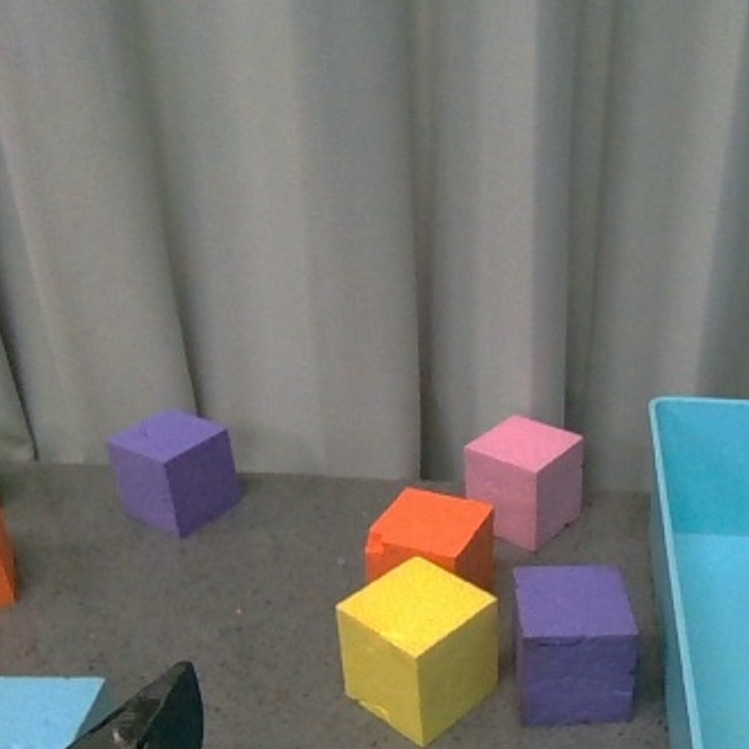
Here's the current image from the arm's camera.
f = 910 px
Still short of the yellow cube after the jaws advance 6 in straight ahead? Yes or no?
Yes
How far must I translate sideways so my jaws align with the yellow cube, in inches?
1.6 left
